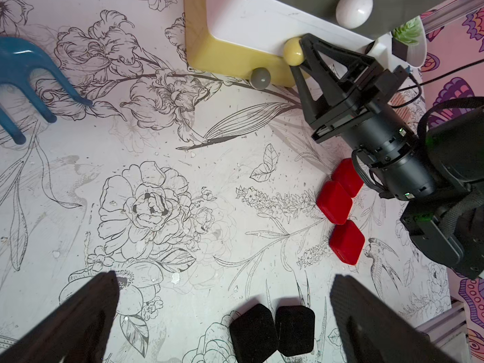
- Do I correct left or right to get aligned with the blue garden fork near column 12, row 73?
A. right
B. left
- B
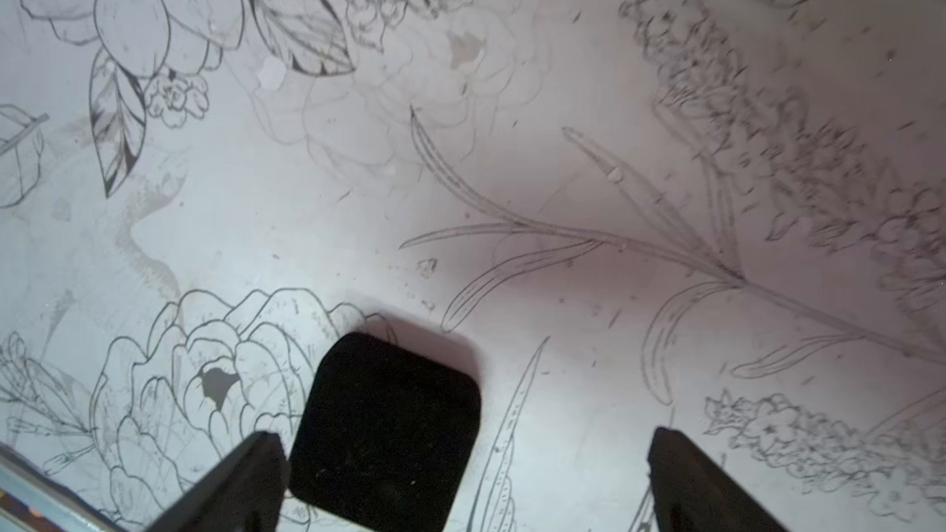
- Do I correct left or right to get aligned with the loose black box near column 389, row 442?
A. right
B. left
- B
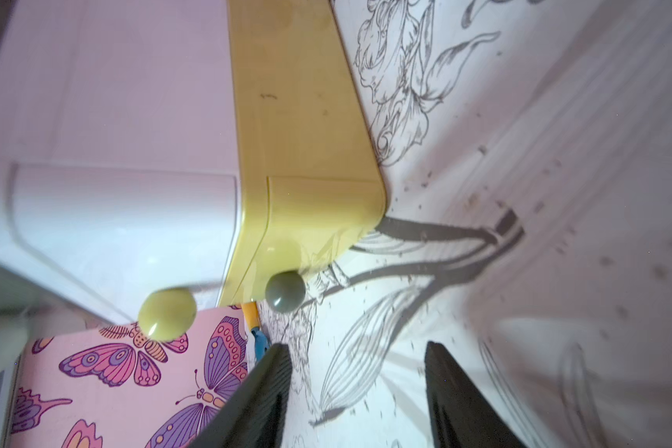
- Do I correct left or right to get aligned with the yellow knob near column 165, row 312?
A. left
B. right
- A
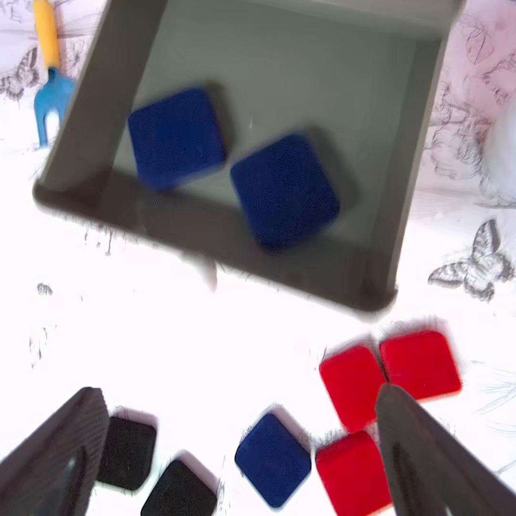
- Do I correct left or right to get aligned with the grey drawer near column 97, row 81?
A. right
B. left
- B
